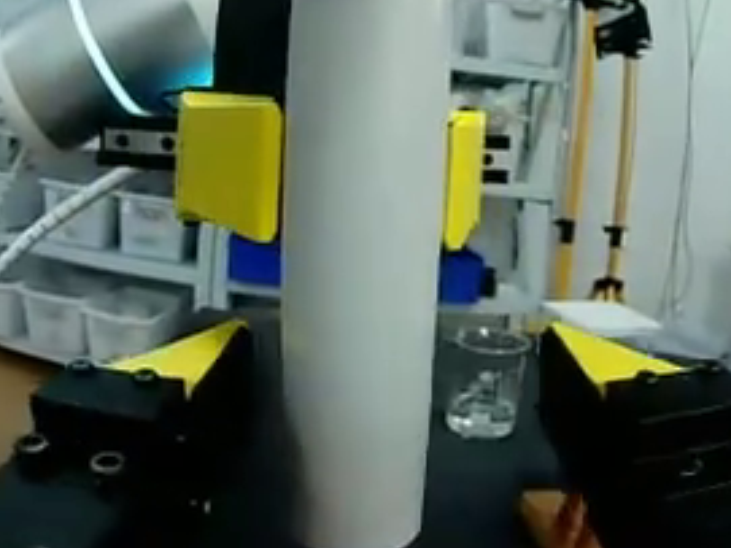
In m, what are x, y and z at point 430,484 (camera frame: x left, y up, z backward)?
(-0.042, -0.151, -0.383)

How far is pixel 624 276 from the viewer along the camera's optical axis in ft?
8.133

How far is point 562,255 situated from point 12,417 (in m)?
1.936

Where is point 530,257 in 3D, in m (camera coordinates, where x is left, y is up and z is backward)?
(-0.682, 0.052, -2.319)

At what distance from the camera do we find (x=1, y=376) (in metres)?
1.880

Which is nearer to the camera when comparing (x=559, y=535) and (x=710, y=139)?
(x=559, y=535)

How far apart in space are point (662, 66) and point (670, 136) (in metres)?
0.343

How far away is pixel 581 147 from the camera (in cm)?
175.6

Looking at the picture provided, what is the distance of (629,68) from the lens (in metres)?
1.926

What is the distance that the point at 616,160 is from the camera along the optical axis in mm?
2383

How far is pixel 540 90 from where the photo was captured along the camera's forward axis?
214.3cm

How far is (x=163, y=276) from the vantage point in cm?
195.6

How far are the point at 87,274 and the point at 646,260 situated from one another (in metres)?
2.484

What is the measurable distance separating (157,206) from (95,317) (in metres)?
0.469

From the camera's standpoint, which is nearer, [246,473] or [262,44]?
[262,44]

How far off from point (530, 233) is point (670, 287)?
84.4 centimetres

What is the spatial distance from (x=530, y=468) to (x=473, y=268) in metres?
1.511

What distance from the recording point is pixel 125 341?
192.1cm

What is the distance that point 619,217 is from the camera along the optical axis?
2.044 metres

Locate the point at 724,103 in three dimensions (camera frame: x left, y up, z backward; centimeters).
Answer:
(-181.4, 76.1, -236.9)

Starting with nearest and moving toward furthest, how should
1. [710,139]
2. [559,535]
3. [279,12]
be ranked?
[279,12], [559,535], [710,139]

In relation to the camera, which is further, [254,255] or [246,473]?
[254,255]

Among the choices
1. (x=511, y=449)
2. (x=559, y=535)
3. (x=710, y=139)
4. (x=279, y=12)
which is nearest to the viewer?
(x=279, y=12)
